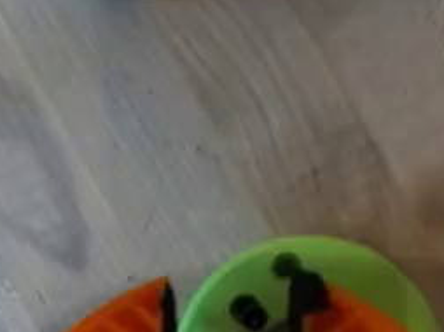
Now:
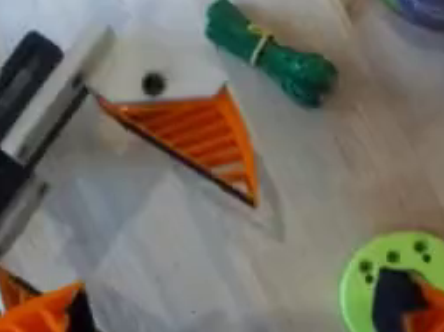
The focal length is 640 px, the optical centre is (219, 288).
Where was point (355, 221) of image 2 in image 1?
[227, 210]
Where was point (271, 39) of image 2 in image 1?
out of view
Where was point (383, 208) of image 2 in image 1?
[280, 184]
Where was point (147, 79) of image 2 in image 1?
out of view
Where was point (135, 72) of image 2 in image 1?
out of view
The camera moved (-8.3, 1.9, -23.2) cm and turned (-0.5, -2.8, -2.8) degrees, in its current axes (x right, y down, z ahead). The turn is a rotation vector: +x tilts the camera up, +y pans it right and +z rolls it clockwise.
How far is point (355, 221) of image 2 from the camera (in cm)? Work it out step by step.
Same point in image 1: (227, 210)
Lens distortion: small
Corrected for the turn = (227, 210) rotated by (0.5, 2.8, 2.8) degrees = (262, 205)
Disparity in x = 262 − 355 = -93 px
Pixels from centre = 262 − 219 = 43 px
Depth = (focal length × move right − pixels from centre × move ahead) ÷ disparity = (640 × (-8.3) − 43 × (-23.2)) ÷ (-93) = (-5312 − (-997.6)) ÷ (-93) = -4314.4 ÷ (-93) = 46.4 cm
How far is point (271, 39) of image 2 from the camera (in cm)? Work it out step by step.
Same point in image 1: out of view, so can't triangulate
Estimated depth ≈ 45.7 cm
